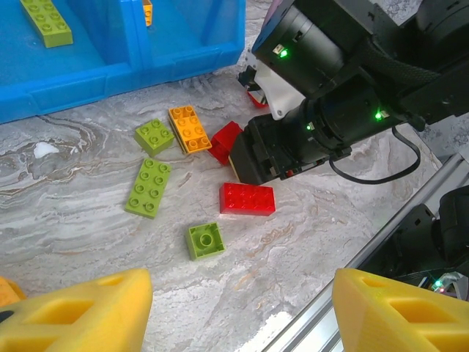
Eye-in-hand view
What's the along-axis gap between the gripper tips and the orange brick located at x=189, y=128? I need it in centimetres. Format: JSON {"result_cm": 27}
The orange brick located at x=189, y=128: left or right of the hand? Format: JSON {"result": "left"}
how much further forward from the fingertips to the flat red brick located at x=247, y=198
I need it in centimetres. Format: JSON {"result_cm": 22}
